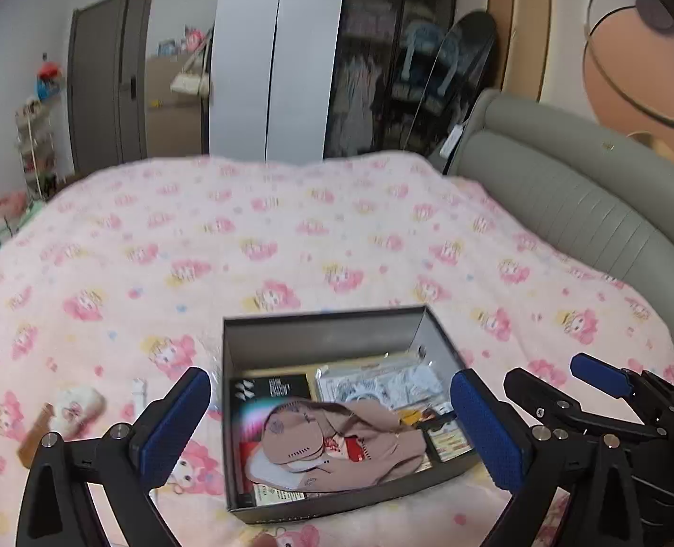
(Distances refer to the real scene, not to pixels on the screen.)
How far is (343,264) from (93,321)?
520 millimetres

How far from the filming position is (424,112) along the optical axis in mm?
1747

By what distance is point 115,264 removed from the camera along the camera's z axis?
50.7cm

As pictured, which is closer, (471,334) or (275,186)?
(471,334)

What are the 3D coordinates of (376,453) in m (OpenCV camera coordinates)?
(0.047, 0.204, 0.285)

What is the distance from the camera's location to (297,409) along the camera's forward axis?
1.012 ft

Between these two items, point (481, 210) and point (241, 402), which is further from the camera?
point (481, 210)

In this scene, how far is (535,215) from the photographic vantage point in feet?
2.697

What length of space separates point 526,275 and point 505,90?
1165 mm

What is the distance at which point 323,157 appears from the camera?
1.829m

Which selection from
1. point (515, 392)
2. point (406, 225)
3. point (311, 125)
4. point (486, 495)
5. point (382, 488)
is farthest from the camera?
point (311, 125)

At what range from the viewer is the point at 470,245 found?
696mm

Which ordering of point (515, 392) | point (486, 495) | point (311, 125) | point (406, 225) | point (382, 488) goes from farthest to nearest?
point (311, 125), point (406, 225), point (486, 495), point (382, 488), point (515, 392)

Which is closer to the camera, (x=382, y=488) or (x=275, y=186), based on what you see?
(x=382, y=488)

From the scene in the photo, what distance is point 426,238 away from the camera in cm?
75.8

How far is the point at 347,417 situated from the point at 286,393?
3.37 inches

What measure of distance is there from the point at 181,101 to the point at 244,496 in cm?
203.3

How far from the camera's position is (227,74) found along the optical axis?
137.7 cm

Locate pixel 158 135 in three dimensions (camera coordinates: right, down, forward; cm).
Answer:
(-119.7, -96.1, 155.2)

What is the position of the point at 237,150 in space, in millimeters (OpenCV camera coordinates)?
(-638, -806, 1699)

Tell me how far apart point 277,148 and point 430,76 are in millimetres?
1155

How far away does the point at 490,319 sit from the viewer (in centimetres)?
53.0

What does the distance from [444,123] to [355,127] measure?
65.7 cm
